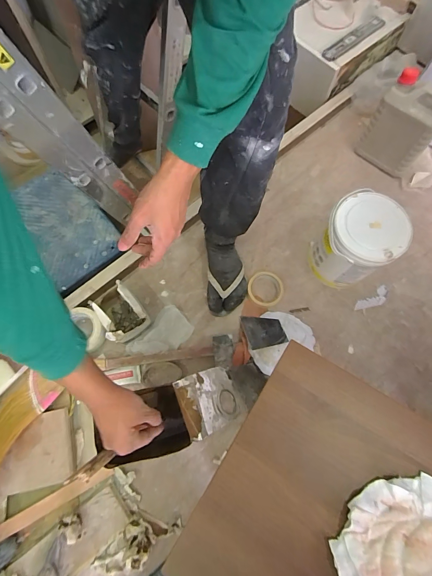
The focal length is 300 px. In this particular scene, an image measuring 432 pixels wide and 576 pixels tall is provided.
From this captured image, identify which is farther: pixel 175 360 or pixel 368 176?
pixel 368 176

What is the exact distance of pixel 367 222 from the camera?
0.661 metres

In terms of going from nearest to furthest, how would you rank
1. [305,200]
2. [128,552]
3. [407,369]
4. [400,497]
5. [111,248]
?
[400,497]
[128,552]
[407,369]
[305,200]
[111,248]

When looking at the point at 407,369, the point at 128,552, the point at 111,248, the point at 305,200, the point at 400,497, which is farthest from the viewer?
the point at 111,248

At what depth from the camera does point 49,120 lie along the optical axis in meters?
0.645

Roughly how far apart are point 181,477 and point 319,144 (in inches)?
40.13

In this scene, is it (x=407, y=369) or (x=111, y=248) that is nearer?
(x=407, y=369)

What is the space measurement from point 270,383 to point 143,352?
41.1 cm

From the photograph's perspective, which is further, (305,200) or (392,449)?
(305,200)

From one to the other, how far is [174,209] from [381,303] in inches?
25.87

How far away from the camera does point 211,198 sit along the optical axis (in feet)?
2.113

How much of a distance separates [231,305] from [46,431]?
50.6cm

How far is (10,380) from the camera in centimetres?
66.8

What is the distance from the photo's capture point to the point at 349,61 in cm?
89.3

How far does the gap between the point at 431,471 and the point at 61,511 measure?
686 mm

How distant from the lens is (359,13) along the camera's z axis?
35.80 inches

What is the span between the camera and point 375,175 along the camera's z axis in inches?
36.84

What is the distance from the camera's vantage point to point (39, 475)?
629 mm

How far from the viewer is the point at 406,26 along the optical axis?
3.133ft

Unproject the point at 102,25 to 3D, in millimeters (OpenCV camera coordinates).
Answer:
(-231, -532, 609)

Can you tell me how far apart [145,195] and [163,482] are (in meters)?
0.612

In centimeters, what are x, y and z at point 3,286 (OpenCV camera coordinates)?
(-18.2, -0.2, 25.7)

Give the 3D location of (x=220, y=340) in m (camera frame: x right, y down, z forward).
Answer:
(0.012, 0.129, 0.738)
